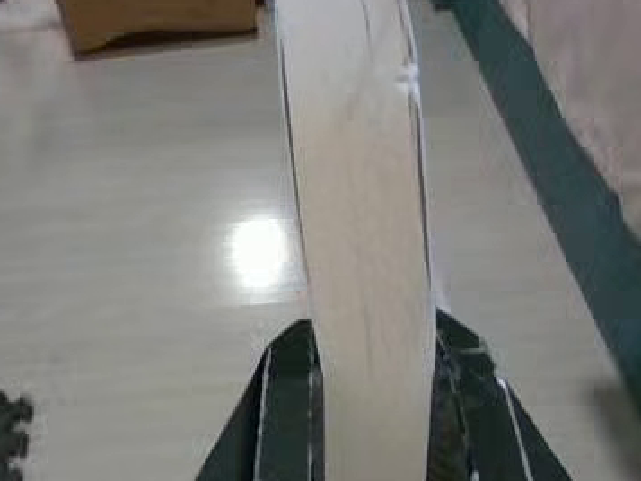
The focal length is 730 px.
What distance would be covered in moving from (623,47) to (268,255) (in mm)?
564

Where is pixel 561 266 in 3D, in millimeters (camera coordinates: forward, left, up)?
(1095, -358, -40)

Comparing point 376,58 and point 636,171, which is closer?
point 376,58

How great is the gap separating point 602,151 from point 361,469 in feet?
3.03

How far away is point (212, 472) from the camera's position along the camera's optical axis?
7.3cm

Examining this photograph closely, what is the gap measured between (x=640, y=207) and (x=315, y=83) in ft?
2.77

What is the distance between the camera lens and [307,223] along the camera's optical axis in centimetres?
8.5

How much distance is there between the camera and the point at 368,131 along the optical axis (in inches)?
3.35

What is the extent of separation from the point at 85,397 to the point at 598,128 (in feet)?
2.44

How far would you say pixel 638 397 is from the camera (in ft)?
3.00

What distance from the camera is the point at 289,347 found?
8.8 cm

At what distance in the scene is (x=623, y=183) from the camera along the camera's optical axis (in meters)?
0.88

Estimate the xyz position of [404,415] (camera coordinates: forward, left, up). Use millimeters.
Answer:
(81, -9, -19)

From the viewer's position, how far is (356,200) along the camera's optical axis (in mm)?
84

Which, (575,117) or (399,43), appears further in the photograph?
(575,117)

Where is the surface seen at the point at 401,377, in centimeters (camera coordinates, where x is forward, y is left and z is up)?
(8.1, -0.9, -1.5)

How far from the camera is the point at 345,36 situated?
88 mm

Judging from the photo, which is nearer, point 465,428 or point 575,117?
point 465,428

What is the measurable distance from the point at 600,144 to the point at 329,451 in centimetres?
93.0

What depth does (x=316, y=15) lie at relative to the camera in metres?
0.09

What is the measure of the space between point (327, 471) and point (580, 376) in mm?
945
